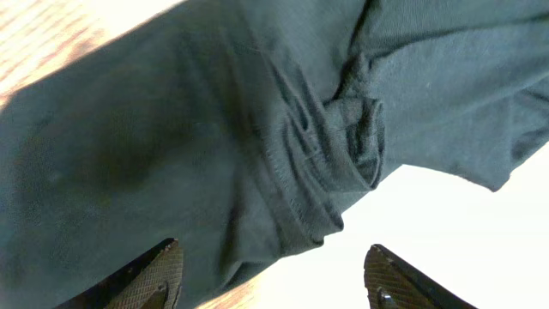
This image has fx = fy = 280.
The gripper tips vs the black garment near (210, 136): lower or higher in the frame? In the frame, the gripper tips appear lower than the black garment near (210, 136).
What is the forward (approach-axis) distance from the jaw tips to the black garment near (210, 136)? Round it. Roughly 3in ahead of the tips.
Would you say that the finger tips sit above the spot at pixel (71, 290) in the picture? Yep.
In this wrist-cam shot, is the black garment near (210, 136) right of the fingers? nope
